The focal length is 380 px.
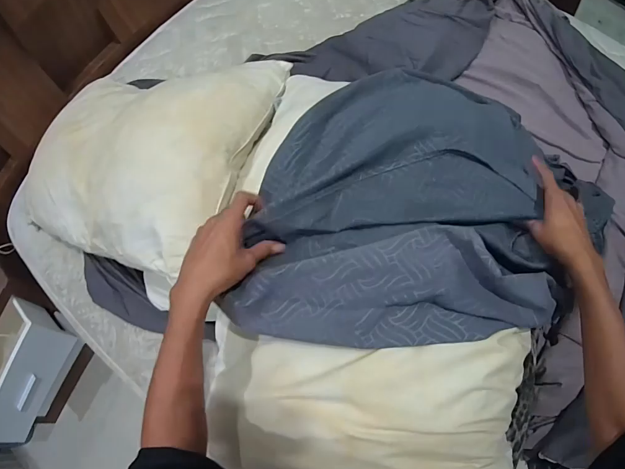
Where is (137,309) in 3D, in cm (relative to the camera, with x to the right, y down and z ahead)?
(-34.8, 14.7, 69.4)

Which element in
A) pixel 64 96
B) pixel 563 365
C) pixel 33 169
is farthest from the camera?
pixel 64 96

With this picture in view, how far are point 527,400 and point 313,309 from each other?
1.213 ft

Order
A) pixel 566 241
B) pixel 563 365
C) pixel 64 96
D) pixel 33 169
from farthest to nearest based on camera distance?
pixel 64 96, pixel 33 169, pixel 563 365, pixel 566 241

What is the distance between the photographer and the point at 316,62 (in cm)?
84.4

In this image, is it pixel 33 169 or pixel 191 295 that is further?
pixel 33 169

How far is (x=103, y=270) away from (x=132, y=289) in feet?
0.32

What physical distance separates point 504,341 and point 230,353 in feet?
1.11

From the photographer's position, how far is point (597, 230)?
1.776 ft

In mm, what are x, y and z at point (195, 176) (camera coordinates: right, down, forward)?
(-171, -84, 535)

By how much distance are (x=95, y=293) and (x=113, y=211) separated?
0.25 metres

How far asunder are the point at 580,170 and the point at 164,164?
0.82 meters

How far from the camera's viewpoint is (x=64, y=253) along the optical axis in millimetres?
783

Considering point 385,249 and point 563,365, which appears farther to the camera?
point 563,365

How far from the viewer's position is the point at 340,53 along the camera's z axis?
84.2 centimetres

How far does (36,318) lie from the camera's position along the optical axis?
3.006 feet

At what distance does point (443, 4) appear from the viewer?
88.0 centimetres

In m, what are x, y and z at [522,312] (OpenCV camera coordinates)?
(0.233, 0.088, 0.375)

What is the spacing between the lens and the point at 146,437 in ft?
1.12

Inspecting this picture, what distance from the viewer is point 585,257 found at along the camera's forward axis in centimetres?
34.4

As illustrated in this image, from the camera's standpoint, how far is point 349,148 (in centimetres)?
45.0

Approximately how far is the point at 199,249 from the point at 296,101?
0.29 meters
